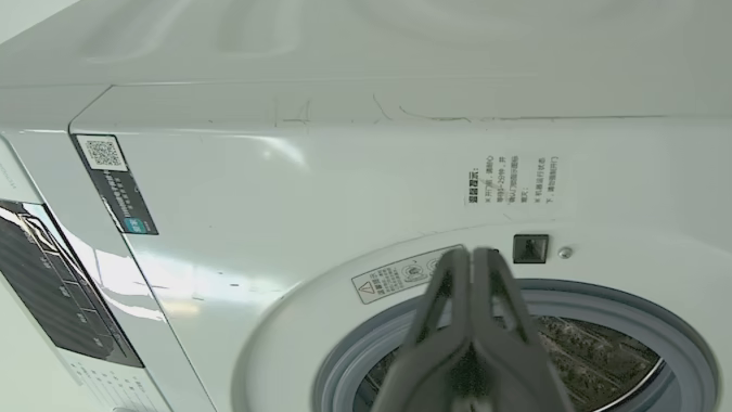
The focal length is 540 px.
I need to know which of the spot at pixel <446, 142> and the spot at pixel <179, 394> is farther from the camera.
The spot at pixel <179, 394> lies farther out.
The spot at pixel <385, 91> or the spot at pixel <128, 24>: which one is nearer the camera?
The spot at pixel <385, 91> is closer to the camera.
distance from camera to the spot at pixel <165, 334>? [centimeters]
I'd estimate 40.0 centimetres.
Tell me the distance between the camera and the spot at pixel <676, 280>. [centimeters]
Somewhere near 32.6 centimetres.
